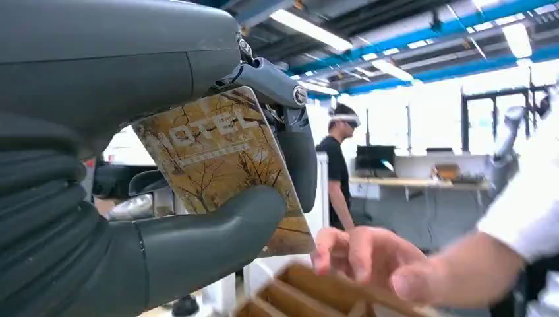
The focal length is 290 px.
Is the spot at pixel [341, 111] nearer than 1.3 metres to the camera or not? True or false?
false

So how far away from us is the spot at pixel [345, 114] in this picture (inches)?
The spot at pixel [345, 114] sits about 75 inches away.

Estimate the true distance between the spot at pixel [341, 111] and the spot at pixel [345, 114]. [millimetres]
Somewhere around 39 millimetres.

